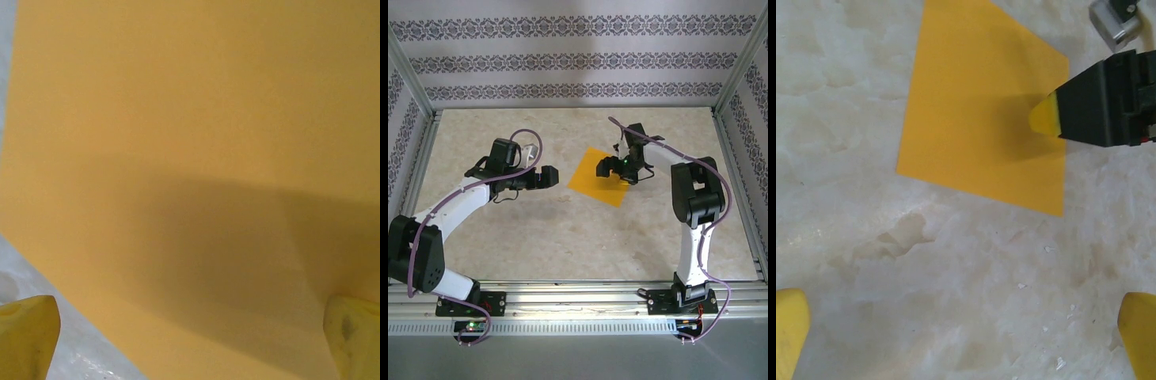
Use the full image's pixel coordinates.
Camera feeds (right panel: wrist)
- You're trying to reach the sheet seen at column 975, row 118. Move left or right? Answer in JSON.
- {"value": "right"}
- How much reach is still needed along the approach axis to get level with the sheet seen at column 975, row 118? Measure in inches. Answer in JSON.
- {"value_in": 8.5}
